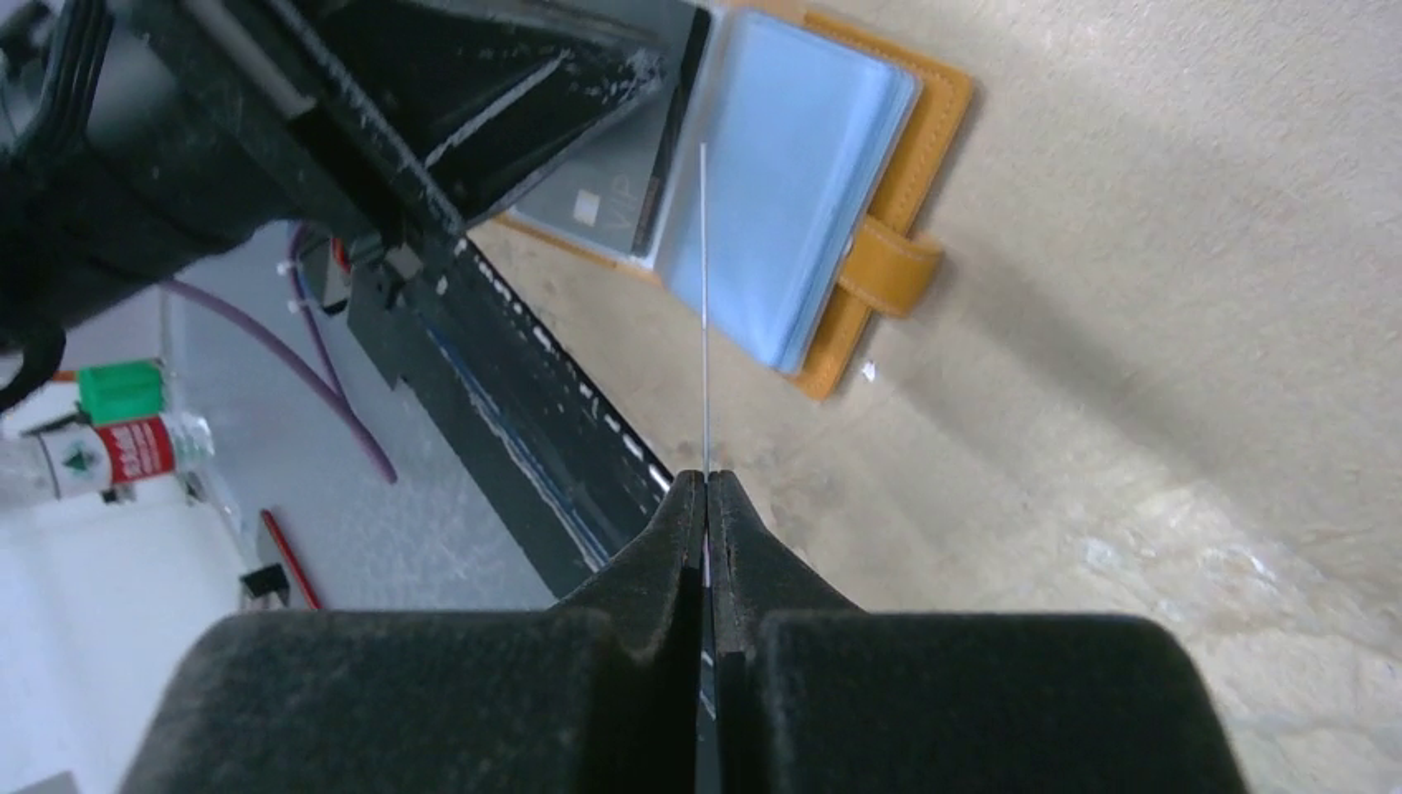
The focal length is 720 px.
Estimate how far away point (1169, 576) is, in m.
0.181
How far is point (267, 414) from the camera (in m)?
0.617
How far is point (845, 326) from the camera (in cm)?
21.9
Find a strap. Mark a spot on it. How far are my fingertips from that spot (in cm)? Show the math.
Where the fingertips would meet: at (706, 482), depth ~ 15.0 cm
Strap: at (893, 263), depth ~ 19.6 cm
Ahead = object depth - fingertip depth = 19.6 - 15.0 = 4.6 cm
Right of the fingertips ~ 5.0 cm
Down from the fingertips ~ -5.5 cm
Straight-line distance = sqrt(ahead**2 + right**2 + down**2) = sqrt(4.6**2 + 5.0**2 + (-5.5)**2) = 8.7 cm
